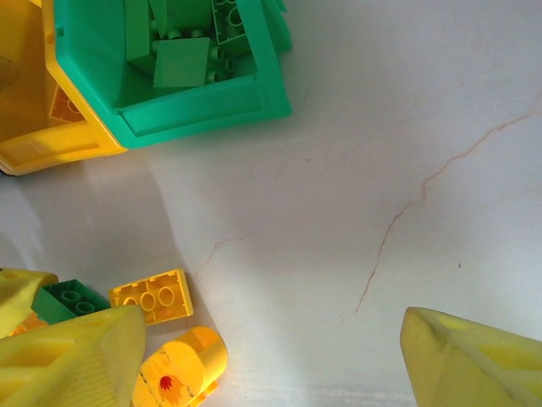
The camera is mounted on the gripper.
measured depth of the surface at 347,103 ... 209 mm
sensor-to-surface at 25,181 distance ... 309 mm
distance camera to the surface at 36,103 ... 288 mm
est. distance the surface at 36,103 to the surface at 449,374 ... 348 mm
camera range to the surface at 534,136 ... 175 mm
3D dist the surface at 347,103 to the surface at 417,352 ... 161 mm
